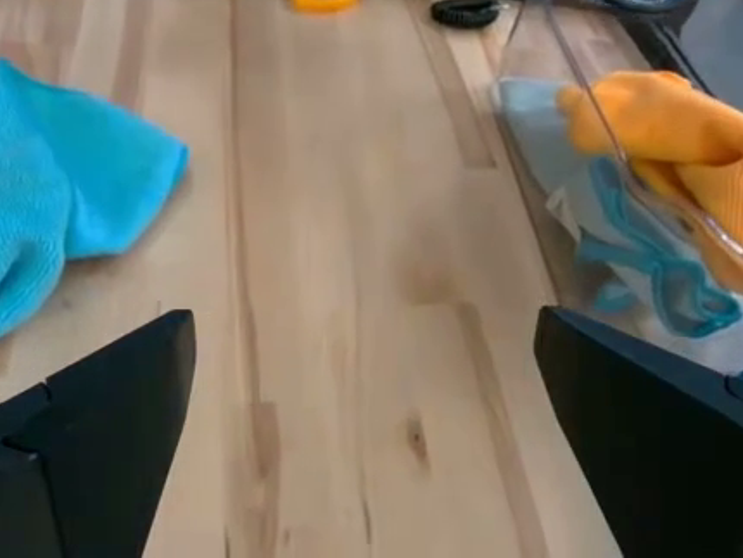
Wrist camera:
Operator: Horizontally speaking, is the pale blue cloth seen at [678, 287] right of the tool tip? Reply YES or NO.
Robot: YES.
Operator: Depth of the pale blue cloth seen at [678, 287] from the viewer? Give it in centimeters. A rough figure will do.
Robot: About 25 cm.
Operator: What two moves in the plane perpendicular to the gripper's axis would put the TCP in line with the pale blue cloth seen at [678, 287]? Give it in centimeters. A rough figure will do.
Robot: Right by 15 cm / down by 5 cm.
